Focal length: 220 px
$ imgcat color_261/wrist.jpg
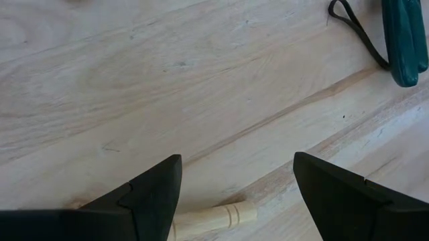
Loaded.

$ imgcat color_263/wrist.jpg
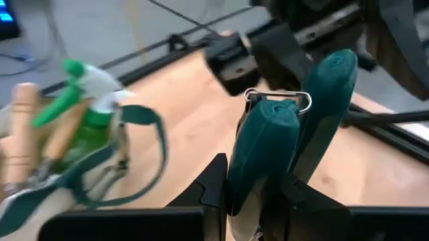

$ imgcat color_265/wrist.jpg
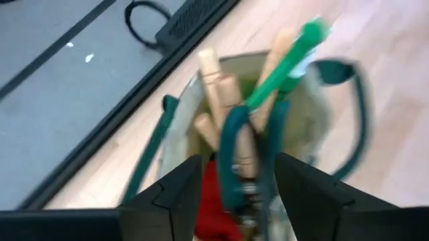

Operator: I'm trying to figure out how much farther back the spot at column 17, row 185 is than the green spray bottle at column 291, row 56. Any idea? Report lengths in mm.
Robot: 969 millimeters
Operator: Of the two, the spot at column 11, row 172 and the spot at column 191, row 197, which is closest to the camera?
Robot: the spot at column 191, row 197
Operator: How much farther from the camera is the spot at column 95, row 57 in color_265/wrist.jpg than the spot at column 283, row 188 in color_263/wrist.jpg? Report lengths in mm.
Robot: 1267 millimeters
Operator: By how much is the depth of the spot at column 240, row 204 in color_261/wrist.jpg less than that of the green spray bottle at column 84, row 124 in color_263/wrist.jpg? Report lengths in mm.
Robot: 75 millimeters
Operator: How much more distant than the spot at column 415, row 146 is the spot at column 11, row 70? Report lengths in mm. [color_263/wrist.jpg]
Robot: 1077 millimeters
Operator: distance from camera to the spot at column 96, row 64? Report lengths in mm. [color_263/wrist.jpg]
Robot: 1855 millimeters
